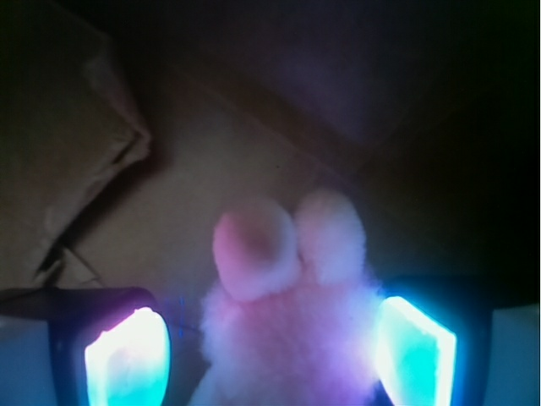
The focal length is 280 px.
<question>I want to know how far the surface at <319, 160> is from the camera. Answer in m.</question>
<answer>Estimated at 0.083 m.</answer>
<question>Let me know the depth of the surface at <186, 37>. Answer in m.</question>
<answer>Approximately 0.076 m.</answer>
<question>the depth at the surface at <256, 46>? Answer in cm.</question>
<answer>Its depth is about 7.6 cm.</answer>
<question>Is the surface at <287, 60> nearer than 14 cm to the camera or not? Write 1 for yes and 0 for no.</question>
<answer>1</answer>
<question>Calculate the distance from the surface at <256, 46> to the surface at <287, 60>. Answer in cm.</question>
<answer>My estimate is 0.9 cm.</answer>
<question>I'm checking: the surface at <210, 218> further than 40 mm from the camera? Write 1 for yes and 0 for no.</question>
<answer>1</answer>
